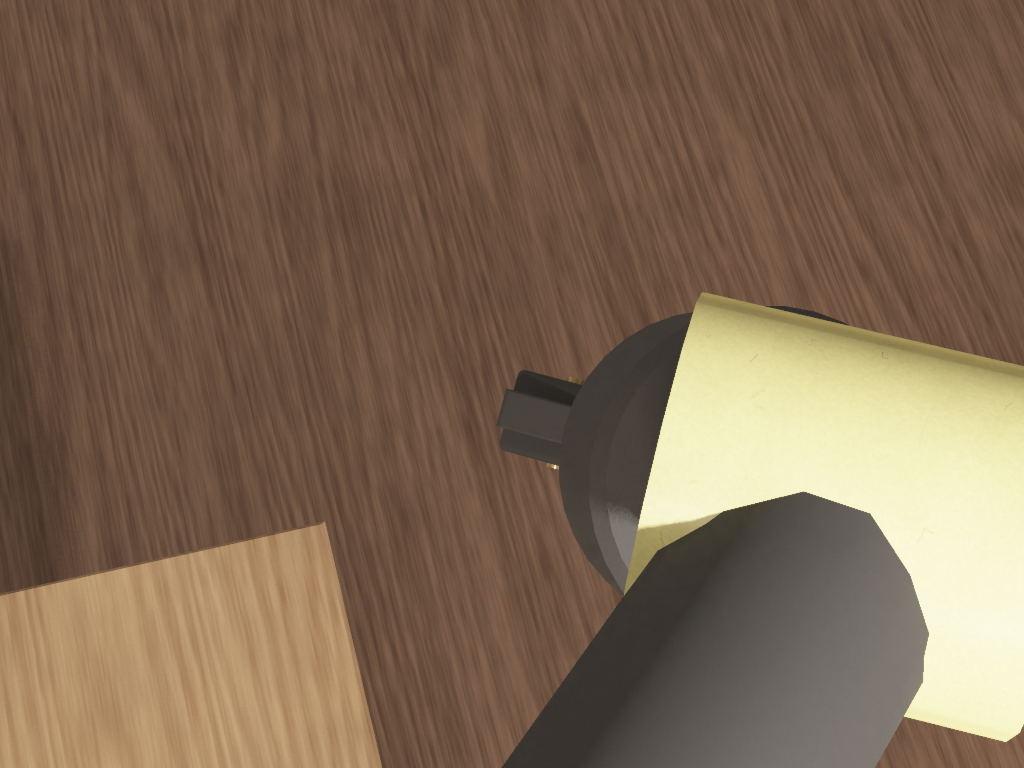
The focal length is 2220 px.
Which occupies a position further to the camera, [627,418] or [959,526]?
[627,418]

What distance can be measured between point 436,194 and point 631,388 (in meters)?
1.678

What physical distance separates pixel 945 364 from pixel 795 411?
28 millimetres

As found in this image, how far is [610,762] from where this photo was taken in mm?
298

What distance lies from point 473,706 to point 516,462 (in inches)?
9.07

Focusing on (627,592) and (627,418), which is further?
(627,418)

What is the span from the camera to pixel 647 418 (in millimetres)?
429

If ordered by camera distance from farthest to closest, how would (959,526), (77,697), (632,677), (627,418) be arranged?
(77,697) → (627,418) → (959,526) → (632,677)

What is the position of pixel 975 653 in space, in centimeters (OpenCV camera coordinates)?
(7.0, 4.1, 33.4)

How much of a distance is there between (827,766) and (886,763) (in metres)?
1.566

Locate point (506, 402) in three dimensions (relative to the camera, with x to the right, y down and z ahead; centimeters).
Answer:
(-0.1, 0.5, 55.9)

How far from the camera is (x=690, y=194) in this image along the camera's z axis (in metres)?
2.098

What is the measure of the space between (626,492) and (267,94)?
1765mm

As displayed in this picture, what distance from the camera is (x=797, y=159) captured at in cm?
211.8

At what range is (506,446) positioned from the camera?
57.2 centimetres

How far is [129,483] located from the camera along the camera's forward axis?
194.9cm

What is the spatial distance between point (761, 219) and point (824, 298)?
0.101m

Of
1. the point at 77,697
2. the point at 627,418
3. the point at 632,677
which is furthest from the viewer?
the point at 77,697

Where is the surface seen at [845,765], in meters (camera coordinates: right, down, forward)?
(0.047, 0.054, 0.315)

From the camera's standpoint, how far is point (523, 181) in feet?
6.900

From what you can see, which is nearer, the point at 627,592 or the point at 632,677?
the point at 632,677

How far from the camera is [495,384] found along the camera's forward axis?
6.559ft

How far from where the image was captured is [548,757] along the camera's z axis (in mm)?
302
